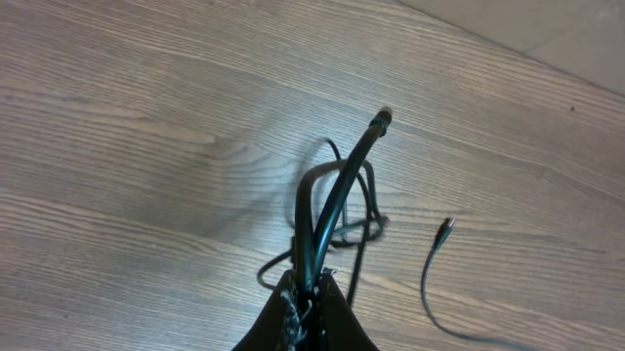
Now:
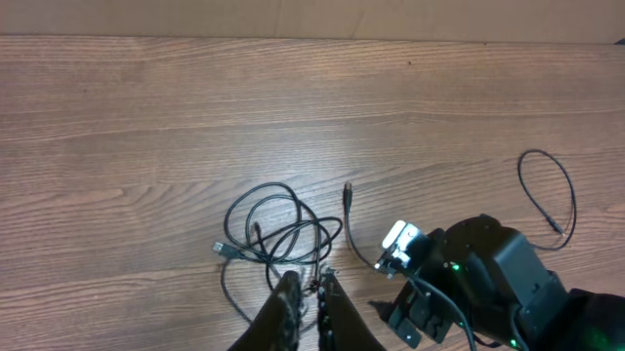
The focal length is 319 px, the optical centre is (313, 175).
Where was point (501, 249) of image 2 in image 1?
moved
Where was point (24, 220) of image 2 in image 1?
[104, 134]
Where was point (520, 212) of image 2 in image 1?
[609, 320]
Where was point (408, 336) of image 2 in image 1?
out of view
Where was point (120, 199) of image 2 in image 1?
[210, 148]
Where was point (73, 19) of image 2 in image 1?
out of view
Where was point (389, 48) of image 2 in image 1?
[558, 81]
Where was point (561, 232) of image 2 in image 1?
out of view
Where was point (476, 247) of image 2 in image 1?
moved
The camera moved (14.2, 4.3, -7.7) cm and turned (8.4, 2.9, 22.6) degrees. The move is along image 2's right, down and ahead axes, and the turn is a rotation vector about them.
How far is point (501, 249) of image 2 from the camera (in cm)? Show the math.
Match in image 1: it moved, so can't triangulate
Depth ≈ 24.8 cm
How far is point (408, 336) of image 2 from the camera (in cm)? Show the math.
Match in image 1: out of view, so can't triangulate
Depth ≈ 37.5 cm
